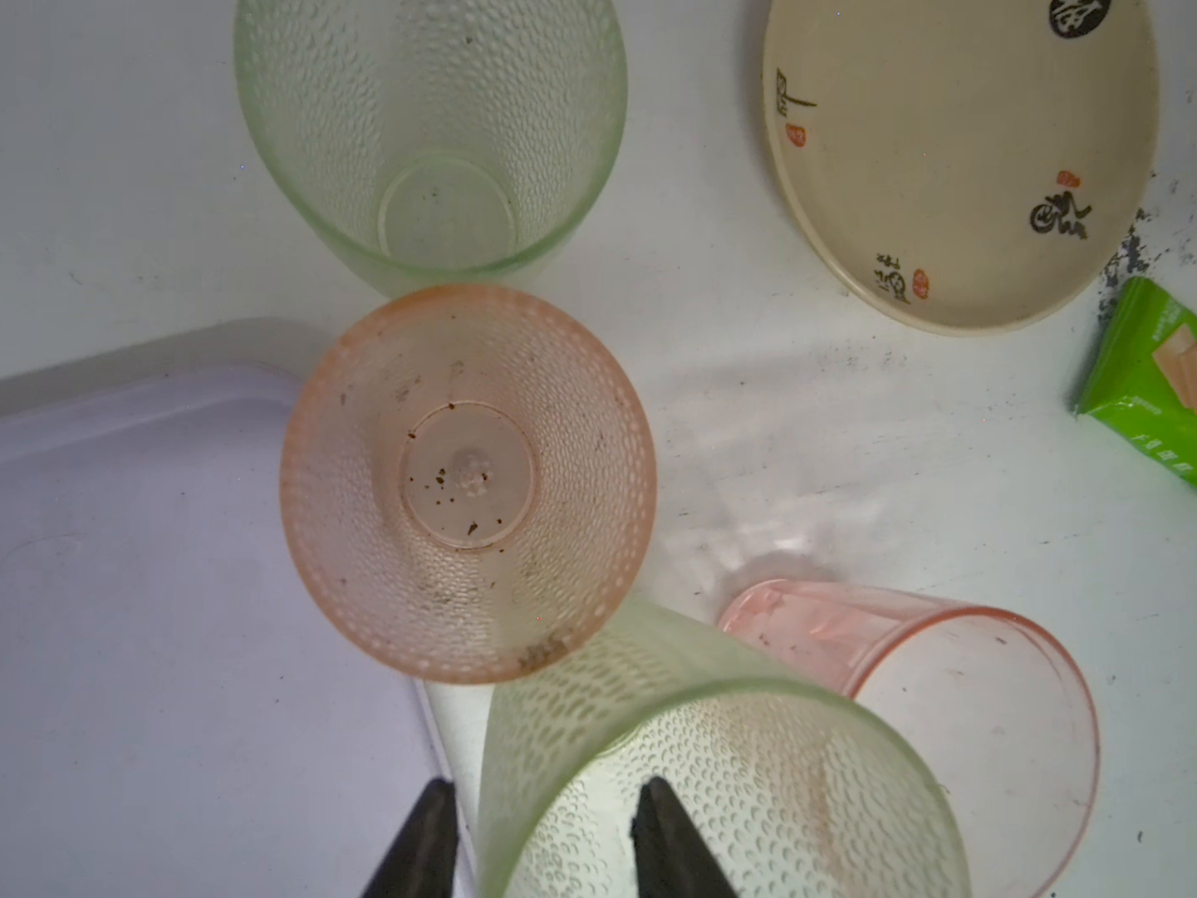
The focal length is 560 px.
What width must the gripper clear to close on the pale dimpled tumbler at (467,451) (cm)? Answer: about 7.4 cm
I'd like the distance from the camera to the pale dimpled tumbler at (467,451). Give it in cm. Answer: about 18.5 cm
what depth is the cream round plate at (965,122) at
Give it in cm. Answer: about 20.5 cm
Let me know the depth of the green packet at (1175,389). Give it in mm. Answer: about 207 mm
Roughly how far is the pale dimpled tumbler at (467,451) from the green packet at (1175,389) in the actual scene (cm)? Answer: about 26.1 cm
